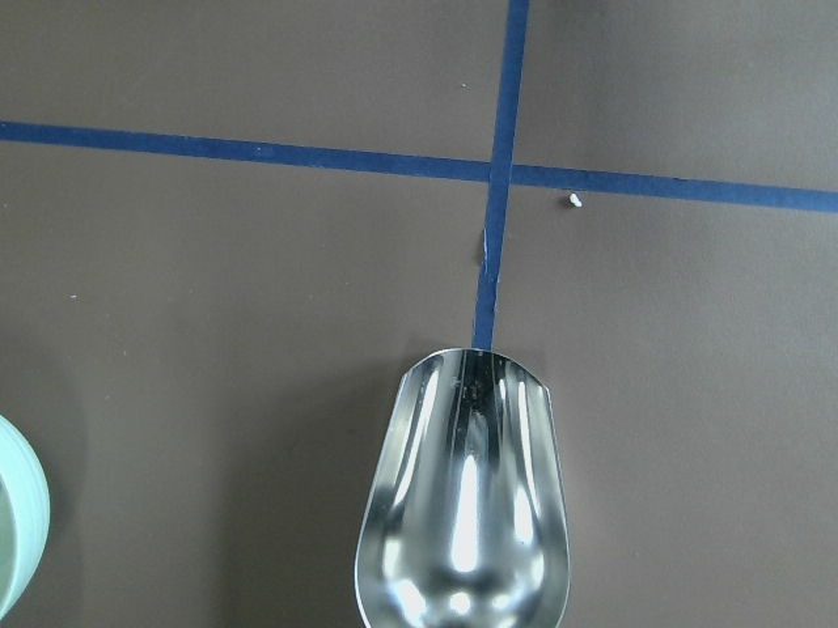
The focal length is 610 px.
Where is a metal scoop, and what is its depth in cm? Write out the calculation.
Location: (464, 542)
Opposite edges: (371, 488), (561, 488)
Size in pixels = 561 - 371 = 190 px
True size ≈ 9.1 cm
Depth = focal length * true size / size in pixels = 610 * 9.1 / 190 = 29.2 cm
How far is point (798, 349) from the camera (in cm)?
30.0
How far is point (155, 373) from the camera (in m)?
0.32
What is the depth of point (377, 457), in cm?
31.4
